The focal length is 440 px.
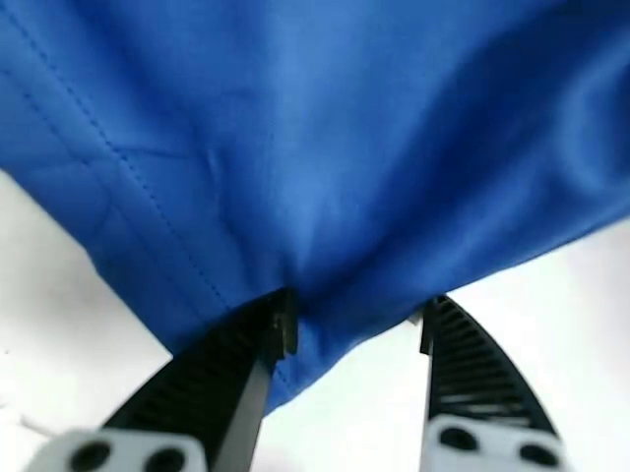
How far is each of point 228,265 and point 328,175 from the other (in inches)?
1.42

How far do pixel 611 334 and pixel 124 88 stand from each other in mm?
147

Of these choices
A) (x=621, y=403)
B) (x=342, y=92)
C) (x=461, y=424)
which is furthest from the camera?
(x=621, y=403)

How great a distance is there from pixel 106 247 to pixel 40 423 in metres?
0.069

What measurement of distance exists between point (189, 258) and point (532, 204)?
89 millimetres

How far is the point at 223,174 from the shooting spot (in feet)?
0.370

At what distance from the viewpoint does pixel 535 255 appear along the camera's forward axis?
0.383ft

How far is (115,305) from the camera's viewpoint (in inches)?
4.75

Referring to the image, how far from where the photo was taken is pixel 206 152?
4.38 inches

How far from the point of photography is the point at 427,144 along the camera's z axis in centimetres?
11.8

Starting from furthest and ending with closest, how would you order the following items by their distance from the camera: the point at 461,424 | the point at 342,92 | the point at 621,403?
the point at 621,403 > the point at 342,92 > the point at 461,424

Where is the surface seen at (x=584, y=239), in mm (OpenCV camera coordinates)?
(70, 1, 116)

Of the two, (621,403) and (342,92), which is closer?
(342,92)

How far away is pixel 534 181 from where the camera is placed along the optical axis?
11.1cm

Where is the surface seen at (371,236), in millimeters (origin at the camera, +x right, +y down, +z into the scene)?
(16, 0, 124)

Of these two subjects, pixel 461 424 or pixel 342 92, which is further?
pixel 342 92

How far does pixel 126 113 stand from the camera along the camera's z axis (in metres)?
0.105

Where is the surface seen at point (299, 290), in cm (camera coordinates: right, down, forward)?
(-0.4, 1.6, 12.7)

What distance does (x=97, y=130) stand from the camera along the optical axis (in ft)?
0.340

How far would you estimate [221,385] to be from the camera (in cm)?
9.1

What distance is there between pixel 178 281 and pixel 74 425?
2.53 inches

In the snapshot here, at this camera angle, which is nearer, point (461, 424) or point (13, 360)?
point (461, 424)

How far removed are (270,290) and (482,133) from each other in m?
0.070
